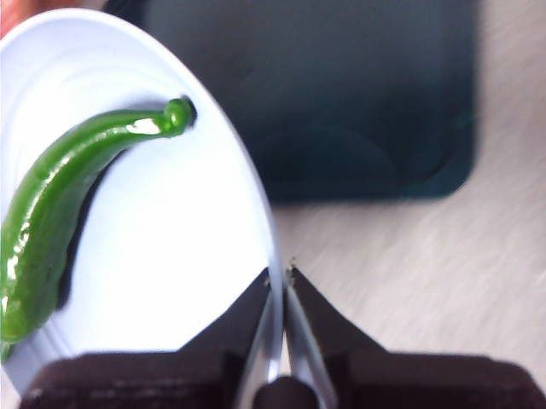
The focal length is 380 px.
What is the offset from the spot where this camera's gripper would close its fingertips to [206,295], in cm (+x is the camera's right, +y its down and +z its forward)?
(-3.0, 0.7, 3.0)

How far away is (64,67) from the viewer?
155 mm

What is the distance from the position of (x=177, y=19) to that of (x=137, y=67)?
15.9cm

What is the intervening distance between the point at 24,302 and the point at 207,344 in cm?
13.7

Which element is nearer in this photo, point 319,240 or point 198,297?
point 198,297

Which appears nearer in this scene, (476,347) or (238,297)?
(238,297)

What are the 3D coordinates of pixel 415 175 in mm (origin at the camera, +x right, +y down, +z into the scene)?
(71, -14, 203)

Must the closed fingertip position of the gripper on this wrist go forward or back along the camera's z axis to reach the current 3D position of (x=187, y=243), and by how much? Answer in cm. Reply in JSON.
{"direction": "forward", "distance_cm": 3.2}

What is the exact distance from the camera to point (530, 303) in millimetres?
183

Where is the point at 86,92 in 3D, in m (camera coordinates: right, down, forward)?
(-0.080, -0.046, 0.160)

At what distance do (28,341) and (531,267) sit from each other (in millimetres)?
249

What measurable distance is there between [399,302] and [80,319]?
16.4cm

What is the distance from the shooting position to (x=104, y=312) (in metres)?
0.182

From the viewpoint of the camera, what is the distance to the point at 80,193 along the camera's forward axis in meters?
0.172

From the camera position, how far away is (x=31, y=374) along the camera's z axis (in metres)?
0.184

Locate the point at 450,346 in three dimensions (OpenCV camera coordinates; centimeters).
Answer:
(8.8, 7.4, 19.9)

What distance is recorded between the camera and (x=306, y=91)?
9.09 inches

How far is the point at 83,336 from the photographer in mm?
188

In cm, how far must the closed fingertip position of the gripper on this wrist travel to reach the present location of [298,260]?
11.4

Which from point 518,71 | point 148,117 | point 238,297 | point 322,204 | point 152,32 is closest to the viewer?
point 238,297

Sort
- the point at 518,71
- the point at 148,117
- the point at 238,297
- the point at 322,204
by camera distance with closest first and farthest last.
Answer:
the point at 238,297
the point at 148,117
the point at 518,71
the point at 322,204

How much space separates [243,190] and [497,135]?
135mm

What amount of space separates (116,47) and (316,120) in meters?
0.119

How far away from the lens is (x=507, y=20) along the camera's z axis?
188 mm

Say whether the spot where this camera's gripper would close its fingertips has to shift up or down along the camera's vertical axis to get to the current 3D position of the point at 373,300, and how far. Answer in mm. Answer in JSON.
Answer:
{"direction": "down", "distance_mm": 25}

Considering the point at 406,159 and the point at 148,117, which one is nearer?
the point at 148,117

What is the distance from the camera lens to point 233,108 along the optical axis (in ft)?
0.834
